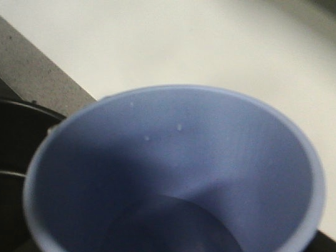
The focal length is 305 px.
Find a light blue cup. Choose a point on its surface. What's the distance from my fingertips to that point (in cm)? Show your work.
Where the fingertips would meet: at (178, 226), depth ≈ 11.7 cm
Light blue cup: at (180, 157), depth ≈ 13.8 cm
Forward = object depth − fingertip depth = 13.8 − 11.7 = 2.1 cm
Right of the fingertips ≈ 0.1 cm
Down from the fingertips ≈ -2.6 cm
Total distance = √(forward² + right² + down²) = √(2.1² + 0.1² + (-2.6)²) = 3.3 cm
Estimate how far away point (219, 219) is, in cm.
14.5
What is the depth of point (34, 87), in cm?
47.4
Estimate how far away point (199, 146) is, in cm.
13.6
